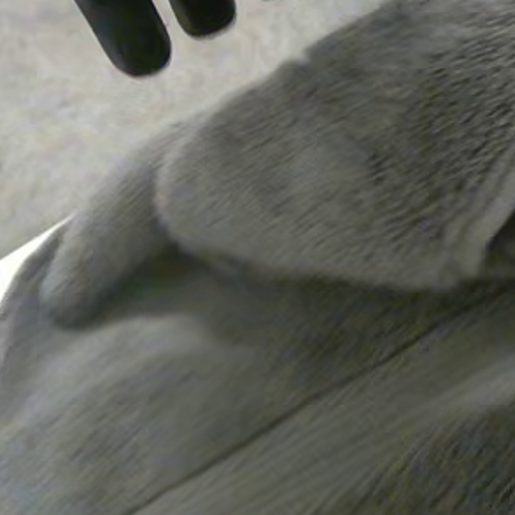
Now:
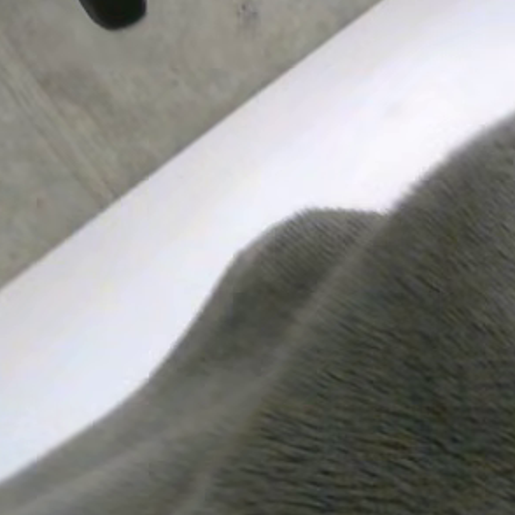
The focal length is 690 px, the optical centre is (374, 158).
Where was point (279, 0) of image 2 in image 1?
[34, 148]
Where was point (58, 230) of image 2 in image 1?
out of view
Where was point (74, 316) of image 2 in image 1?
out of view
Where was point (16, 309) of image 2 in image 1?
out of view
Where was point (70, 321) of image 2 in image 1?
out of view
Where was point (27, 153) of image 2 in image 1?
out of view
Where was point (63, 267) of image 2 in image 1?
out of view
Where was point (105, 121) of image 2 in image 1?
out of view
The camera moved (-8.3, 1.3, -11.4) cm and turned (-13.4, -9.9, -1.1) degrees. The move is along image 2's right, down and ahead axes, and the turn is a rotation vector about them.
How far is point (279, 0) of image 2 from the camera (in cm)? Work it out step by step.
In image 1: (34, 148)
Lens distortion: small
Without the rotation = (34, 148) rotated by (13.4, 9.9, 1.1) degrees = (166, -16)
Parallax in x = 166 − 279 = -113 px
Pixels from centre = 166 − 374 = -208 px
Depth = (focal length × move right − pixels from centre × move ahead) / parallax = (690 × (-8.3) − (-208) × (-11.4)) / (-113) = (-5727 − 2371.2) / (-113) = -8098.2 / (-113) = 71.7 cm
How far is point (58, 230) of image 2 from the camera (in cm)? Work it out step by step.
In image 1: out of view, so can't triangulate
Depth ≈ 57.8 cm
